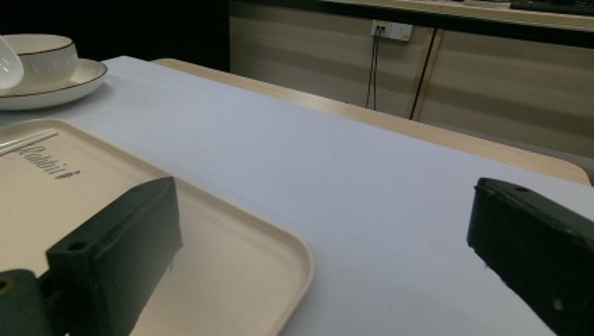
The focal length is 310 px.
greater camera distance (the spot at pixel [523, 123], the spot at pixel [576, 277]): The spot at pixel [523, 123].
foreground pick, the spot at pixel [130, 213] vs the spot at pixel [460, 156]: The spot at pixel [130, 213].
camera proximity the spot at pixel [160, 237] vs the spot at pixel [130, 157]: The spot at pixel [160, 237].
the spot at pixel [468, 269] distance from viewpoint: 219 millimeters.
